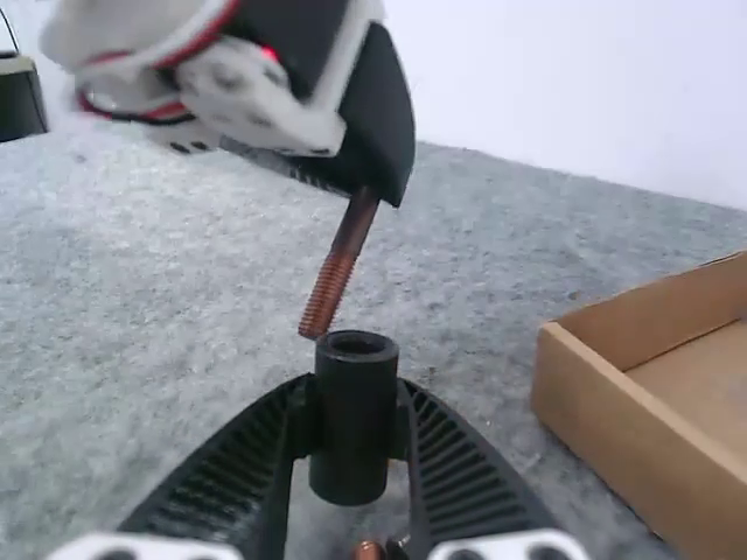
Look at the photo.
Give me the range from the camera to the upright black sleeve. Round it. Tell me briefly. Close to 11 cm.
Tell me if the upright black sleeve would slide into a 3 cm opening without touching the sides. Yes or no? Yes.
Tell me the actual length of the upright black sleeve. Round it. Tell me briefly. My estimate is 4 cm.
